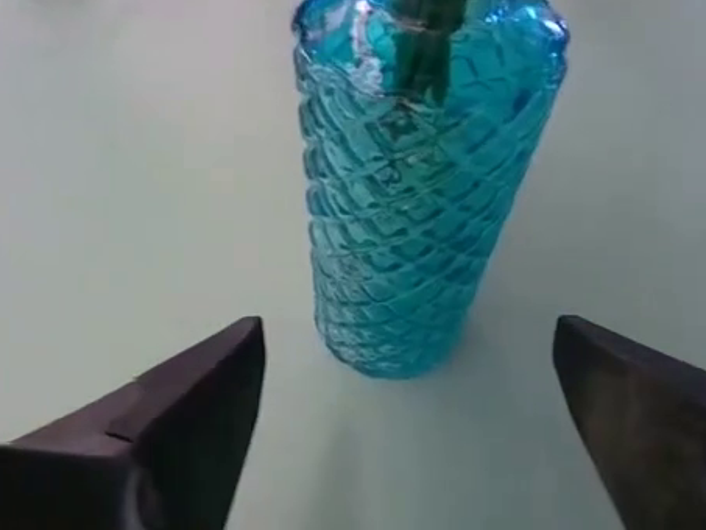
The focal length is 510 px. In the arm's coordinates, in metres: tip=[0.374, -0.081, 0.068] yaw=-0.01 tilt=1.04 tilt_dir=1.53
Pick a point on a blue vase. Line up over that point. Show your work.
Blue vase: pixel (429, 56)
Going straight down, the gripper lands at: (383, 448)
Offset right in the picture ≈ -0.002 m
Offset up in the picture ≈ 0.026 m
Picture right, in the arm's axes = (cos(yaw), sin(yaw)) = (cos(-0.01), sin(-0.01)) = (1.000, -0.010)
Picture up, in the arm's axes = (-sin(yaw), cos(yaw)) = (0.010, 1.000)
Move = offset right × picture right + offset up × picture up = -0.002 × (1.000, -0.010) + 0.026 × (0.010, 1.000) = (-0.002, 0.026) m
New position = tip + move = (0.374, -0.081) + (-0.002, 0.026) = (0.372, -0.055) m
Length of the move = √((-0.002)² + 0.026²) = 0.026 m
Lined up already (within 0.02 m)? 0.026 ≥ 0.02, so no
